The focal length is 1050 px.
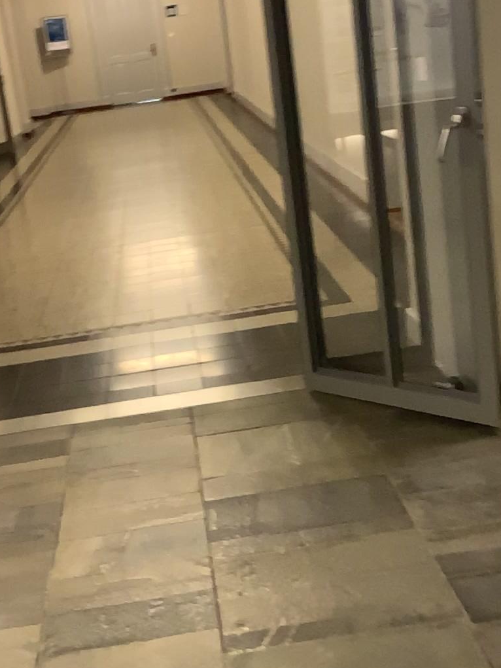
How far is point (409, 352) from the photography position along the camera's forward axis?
3.82 m

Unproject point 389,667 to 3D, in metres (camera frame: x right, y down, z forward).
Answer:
(0.31, 0.74, 2.42)

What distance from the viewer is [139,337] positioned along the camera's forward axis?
4882mm

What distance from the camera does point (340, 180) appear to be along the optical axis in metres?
4.59

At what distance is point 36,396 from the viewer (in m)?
4.38

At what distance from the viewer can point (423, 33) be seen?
3720 mm

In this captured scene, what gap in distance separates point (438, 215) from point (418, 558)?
1.17 metres

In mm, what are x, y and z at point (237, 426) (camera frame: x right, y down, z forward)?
(-48, 332, 3832)

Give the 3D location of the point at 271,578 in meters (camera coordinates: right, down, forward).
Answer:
(0.05, 0.64, 2.82)

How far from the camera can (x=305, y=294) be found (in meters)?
4.00

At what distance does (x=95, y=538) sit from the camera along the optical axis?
3.14 meters

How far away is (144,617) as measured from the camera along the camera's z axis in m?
2.71

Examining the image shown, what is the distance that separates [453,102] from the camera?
3525mm
